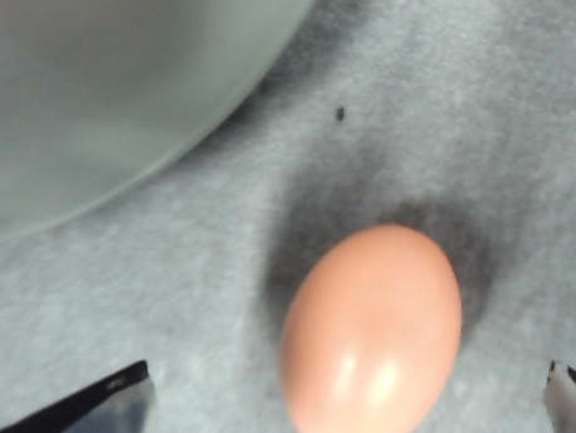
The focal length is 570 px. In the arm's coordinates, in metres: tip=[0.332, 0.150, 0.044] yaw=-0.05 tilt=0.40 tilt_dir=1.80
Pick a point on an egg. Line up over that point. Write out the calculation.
Egg: at (374, 317)
Spot straight below the gripper: (351, 375)
Gap right in the picture ≈ 0.005 m
Gap up in the picture ≈ 0.013 m
Picture right, in the arm's axes = (cos(yaw), sin(yaw)) = (cos(-0.05), sin(-0.05)) = (0.999, -0.050)
Picture up, in the arm's axes = (-sin(yaw), cos(yaw)) = (0.050, 0.999)
Move = gap right × picture right + gap up × picture up = 0.005 × (0.999, -0.050) + 0.013 × (0.050, 0.999) = (0.006, 0.013) m
Goal = tip + move = (0.332, 0.150) + (0.006, 0.013) = (0.338, 0.163) m
Length of the move = √(0.006² + 0.013²) = 0.014 m
Lined up to begin with (within 0.02 m)? 0.014 < 0.02, so yes
